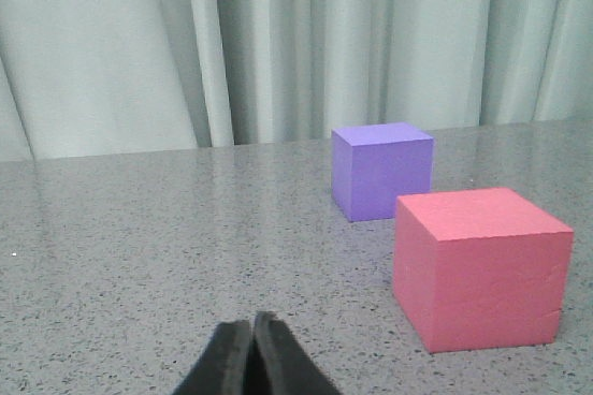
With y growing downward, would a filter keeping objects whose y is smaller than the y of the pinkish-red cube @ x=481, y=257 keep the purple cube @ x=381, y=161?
yes
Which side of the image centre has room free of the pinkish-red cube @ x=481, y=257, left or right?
left
